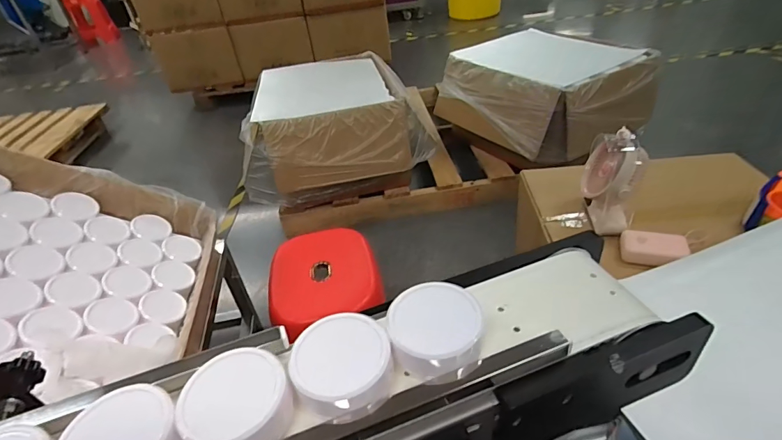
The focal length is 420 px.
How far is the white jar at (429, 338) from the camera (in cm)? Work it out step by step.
Endpoints: (435, 281), (435, 380)
Physical size ≈ 8.1 cm
Size in the image = 380 − 281 = 99 px
Depth = focal length × physical size / size in the image = 420 × 8.1 / 99 = 34.4 cm
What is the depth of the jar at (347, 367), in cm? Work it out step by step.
Endpoints: (340, 313), (340, 423)
Physical size ≈ 8.5 cm
Size in the image = 423 − 313 = 110 px
Depth = focal length × physical size / size in the image = 420 × 8.5 / 110 = 32.5 cm
